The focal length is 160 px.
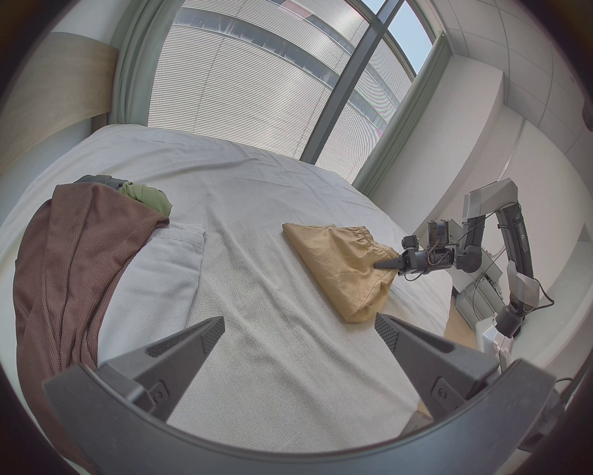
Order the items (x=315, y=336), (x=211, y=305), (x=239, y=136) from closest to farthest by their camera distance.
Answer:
(x=211, y=305)
(x=315, y=336)
(x=239, y=136)

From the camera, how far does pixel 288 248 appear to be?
14.33 inches

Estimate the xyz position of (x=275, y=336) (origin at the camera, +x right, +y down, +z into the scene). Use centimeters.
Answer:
(-3.0, 14.0, 20.5)

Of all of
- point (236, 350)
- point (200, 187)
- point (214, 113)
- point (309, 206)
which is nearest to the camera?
point (236, 350)

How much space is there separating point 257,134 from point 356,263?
4.126ft

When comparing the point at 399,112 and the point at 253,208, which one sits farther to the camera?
the point at 399,112

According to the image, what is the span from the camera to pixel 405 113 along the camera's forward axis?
51.53 inches

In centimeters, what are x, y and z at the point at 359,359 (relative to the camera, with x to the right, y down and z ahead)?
(10.5, 20.4, 21.7)

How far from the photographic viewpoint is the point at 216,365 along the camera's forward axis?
14.5cm

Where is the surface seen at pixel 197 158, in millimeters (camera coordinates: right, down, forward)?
(-376, -301, 510)

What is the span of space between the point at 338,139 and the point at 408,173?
102.9 centimetres

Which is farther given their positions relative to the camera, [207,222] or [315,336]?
[207,222]

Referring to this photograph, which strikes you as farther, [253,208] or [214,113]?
[214,113]

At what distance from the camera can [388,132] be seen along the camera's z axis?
1447mm

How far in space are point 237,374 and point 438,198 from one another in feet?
7.363

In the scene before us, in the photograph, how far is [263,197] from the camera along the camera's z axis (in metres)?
0.487

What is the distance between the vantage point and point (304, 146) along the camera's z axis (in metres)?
1.398

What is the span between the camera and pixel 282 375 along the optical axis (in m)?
0.165

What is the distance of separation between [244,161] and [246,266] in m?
0.593

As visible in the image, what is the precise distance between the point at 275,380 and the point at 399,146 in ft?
7.713

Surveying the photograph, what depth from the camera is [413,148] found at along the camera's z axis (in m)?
1.563

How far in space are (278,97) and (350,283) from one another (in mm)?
1377

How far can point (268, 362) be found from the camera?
0.172 metres
